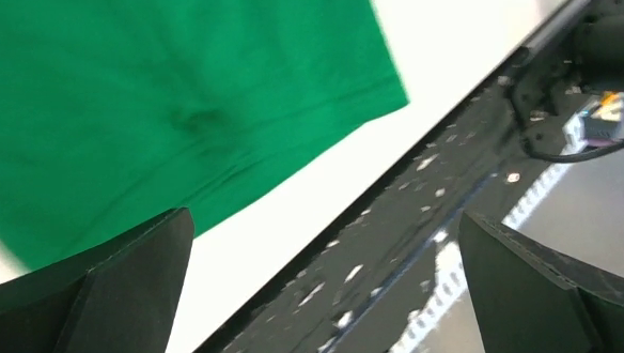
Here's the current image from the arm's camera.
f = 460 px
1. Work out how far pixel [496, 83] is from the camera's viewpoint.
34.8 cm
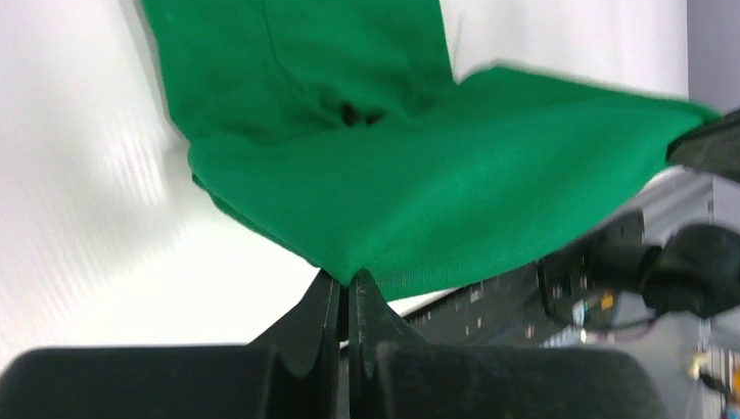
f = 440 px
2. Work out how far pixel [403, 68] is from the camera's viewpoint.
35.1 cm
